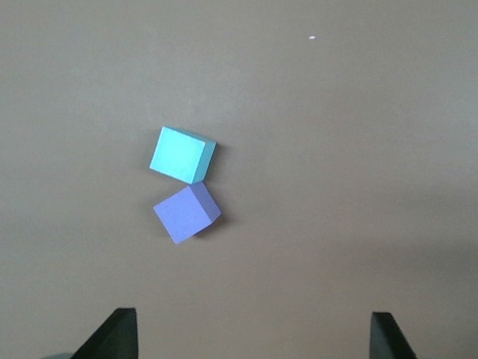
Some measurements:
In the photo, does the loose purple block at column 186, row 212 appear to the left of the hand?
yes
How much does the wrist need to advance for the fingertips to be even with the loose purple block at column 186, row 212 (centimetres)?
36.5
